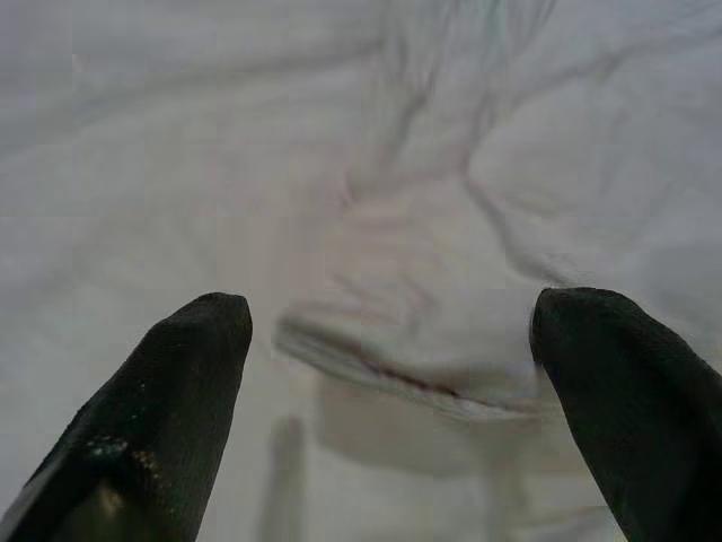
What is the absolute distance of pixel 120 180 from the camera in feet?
0.676

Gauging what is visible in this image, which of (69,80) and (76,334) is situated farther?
(69,80)

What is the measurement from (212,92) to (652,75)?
19.0 centimetres

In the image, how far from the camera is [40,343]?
179 millimetres

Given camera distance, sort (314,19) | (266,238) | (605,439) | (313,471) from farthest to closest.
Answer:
(314,19) > (266,238) > (313,471) > (605,439)

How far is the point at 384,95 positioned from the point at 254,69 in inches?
2.70

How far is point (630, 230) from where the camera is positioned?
152mm

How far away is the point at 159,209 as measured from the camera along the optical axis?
197 millimetres

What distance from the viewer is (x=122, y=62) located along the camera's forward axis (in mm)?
234

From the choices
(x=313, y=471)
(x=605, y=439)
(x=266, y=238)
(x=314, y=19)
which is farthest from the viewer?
(x=314, y=19)

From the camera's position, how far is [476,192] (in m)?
0.172

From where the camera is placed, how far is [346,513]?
0.151 metres

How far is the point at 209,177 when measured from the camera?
20.0cm

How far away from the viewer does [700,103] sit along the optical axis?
167 millimetres

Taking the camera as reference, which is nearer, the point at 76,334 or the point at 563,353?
the point at 563,353

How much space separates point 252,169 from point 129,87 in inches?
3.50

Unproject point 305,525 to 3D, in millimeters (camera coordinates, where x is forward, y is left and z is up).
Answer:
(151, 20, -85)

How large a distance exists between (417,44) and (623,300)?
166 mm

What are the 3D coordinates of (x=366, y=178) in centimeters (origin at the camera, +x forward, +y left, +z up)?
(18.6, -0.1, 3.7)

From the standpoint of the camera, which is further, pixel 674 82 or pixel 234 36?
pixel 234 36

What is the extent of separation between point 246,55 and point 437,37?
9.4cm

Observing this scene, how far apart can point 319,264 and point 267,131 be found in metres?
0.075

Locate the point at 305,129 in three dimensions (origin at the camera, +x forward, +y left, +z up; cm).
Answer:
(20.2, 2.6, 6.3)
